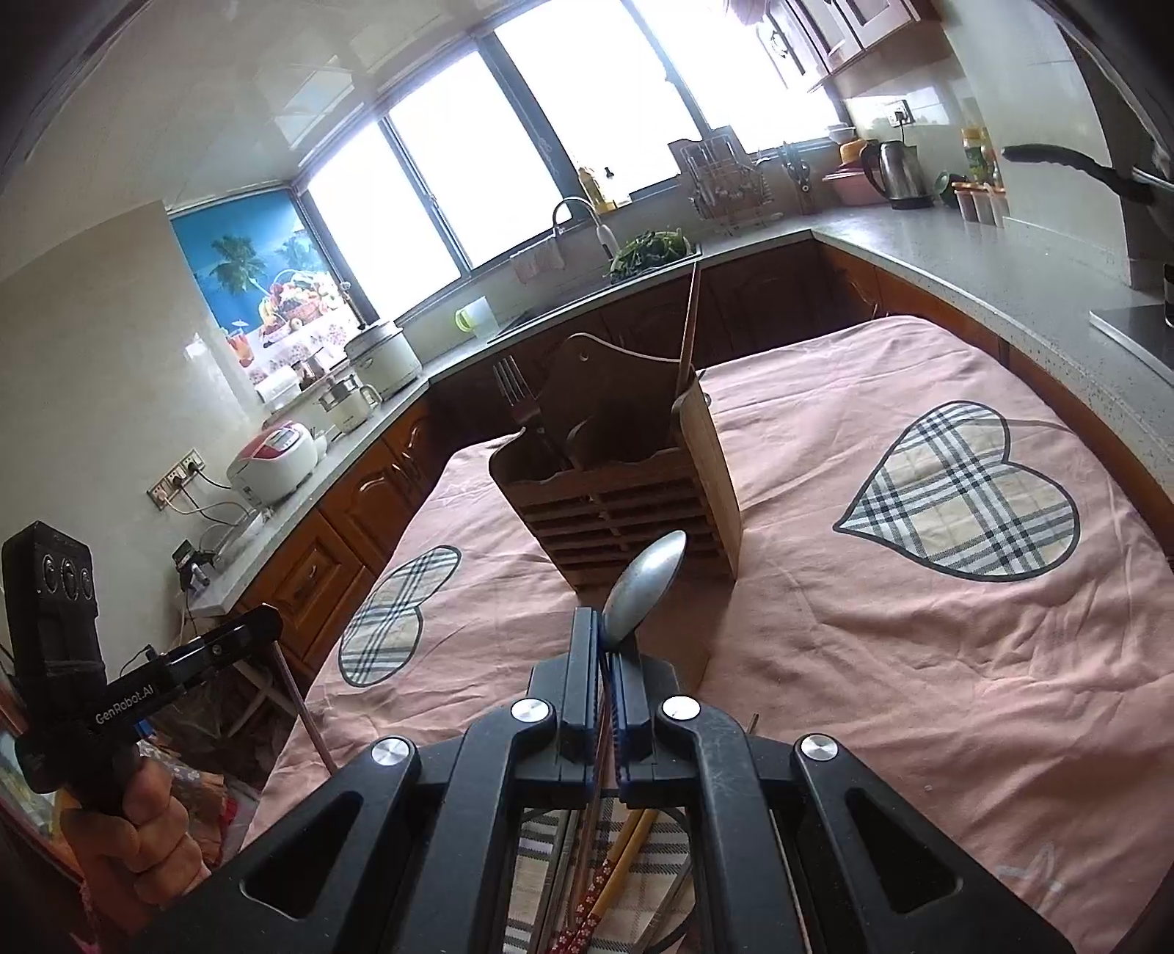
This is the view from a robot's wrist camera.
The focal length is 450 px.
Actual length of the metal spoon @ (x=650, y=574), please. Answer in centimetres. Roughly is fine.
3 centimeters

